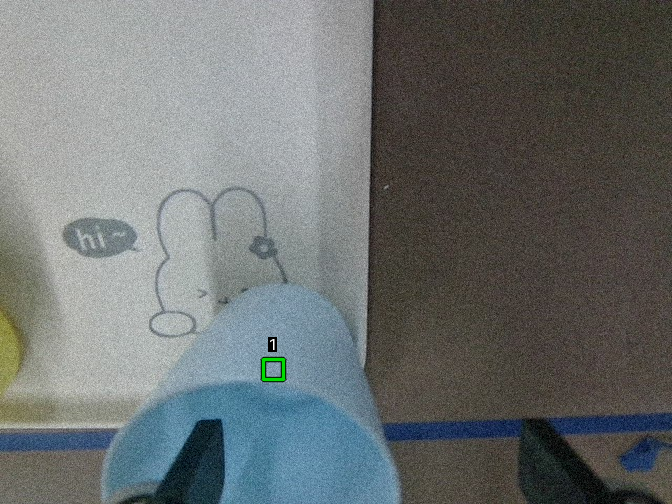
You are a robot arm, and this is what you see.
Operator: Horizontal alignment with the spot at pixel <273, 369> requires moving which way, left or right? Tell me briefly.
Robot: Left!
